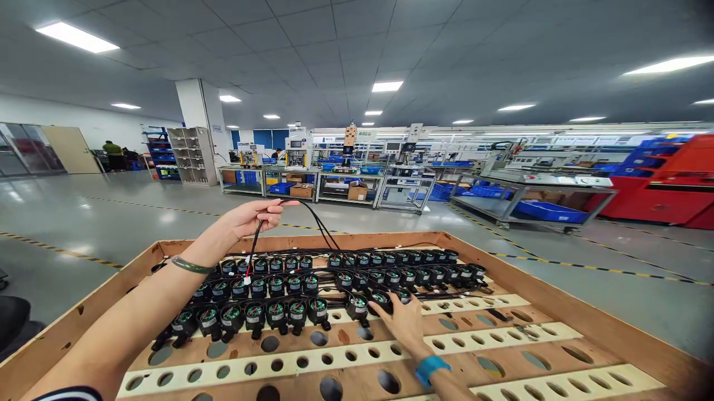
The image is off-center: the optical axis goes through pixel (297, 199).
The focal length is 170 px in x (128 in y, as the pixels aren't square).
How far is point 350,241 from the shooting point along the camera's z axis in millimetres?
793

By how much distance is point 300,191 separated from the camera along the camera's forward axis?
11.036 feet

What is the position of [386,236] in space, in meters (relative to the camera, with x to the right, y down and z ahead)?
(0.411, 0.226, 0.807)

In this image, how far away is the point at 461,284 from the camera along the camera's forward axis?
0.62m

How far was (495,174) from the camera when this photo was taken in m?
2.87

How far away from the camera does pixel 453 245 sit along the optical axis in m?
0.81

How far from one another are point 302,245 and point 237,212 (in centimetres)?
54.2

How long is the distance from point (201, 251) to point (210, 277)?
0.41 meters

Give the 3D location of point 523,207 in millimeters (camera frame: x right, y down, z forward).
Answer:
(3753, 163, 2898)

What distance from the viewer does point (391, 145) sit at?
312.6cm

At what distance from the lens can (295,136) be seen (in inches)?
129.97

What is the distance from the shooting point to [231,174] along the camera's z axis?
220.06 inches

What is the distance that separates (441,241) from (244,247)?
0.95 m

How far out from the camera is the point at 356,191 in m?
3.23

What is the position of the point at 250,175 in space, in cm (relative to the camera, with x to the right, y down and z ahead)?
(-143.0, -97.6, 524.9)

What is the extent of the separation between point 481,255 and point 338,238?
1.873 feet
